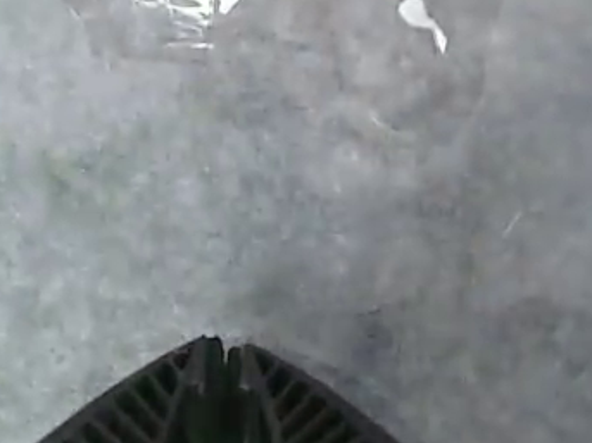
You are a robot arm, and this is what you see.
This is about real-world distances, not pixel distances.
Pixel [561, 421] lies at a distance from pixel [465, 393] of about 0.7 in.
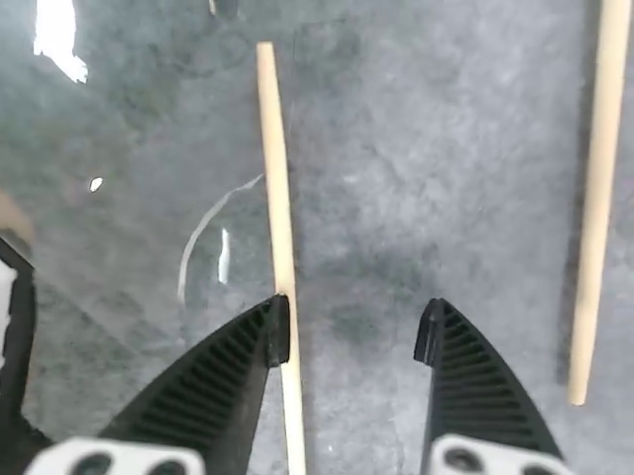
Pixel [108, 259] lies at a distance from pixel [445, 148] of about 3.9 in.
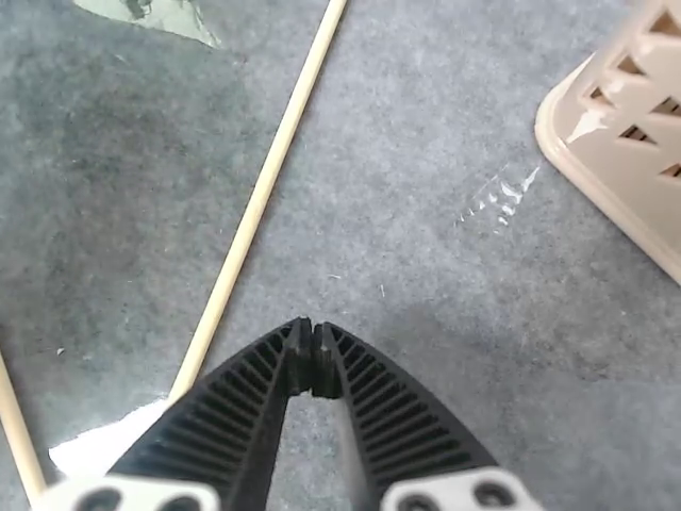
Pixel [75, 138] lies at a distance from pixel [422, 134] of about 5.0 in.
